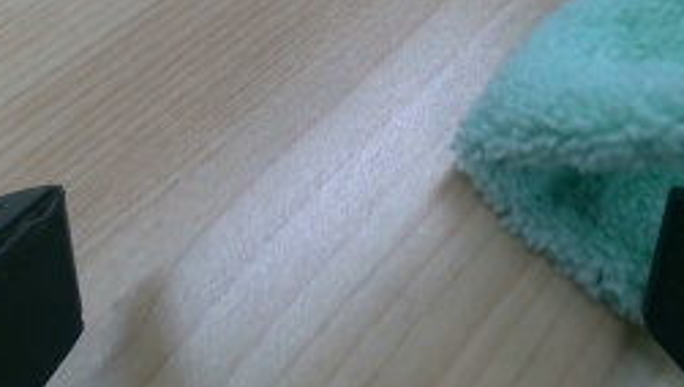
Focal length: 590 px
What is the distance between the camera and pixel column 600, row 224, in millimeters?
102 mm
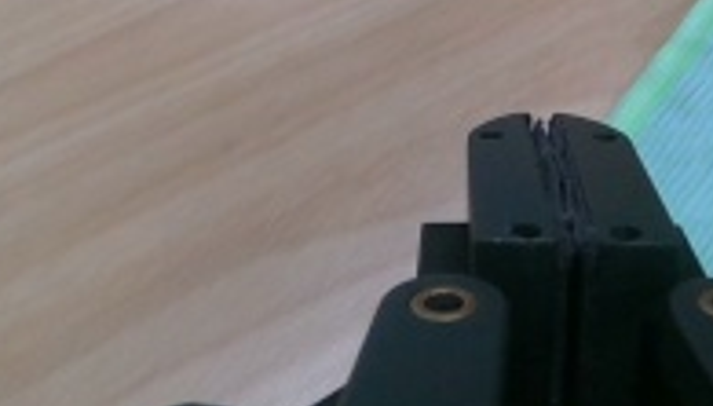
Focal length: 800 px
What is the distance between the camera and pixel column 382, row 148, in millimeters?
165 mm
